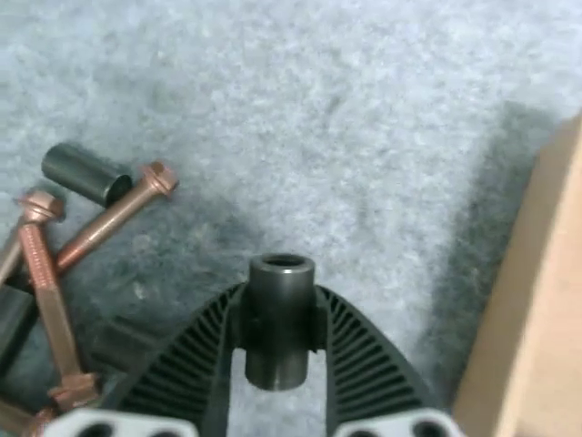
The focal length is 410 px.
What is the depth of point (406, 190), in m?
0.201
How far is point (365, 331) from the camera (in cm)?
10.2
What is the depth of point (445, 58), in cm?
23.4
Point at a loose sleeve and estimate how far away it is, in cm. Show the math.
Pixel: (81, 174)
Edge pixels: (77, 192), (95, 156)
Size in the image = √((95 - 77)² + (192 - 156)²) = 40 px
Physical size ≈ 1.8 cm
Distance from the camera = focal length × physical size / size in the image = 410 × 1.8 / 40 = 18.4 cm
